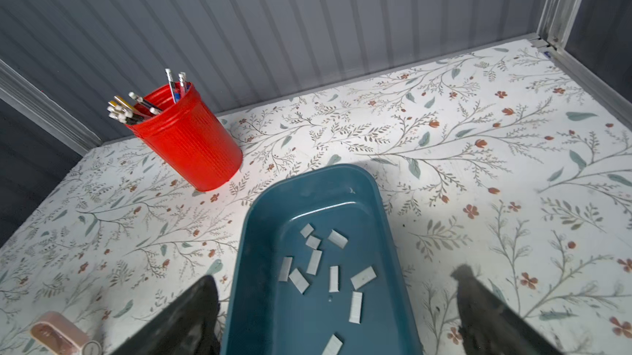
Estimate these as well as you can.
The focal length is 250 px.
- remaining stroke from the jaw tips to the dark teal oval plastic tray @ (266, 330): 9.1 cm
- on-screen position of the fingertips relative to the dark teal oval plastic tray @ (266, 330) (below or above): Above
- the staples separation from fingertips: 20.9 cm
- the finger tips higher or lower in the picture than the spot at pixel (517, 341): Higher
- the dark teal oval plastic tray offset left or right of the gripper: 7.4 cm to the left
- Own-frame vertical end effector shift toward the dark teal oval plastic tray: Down
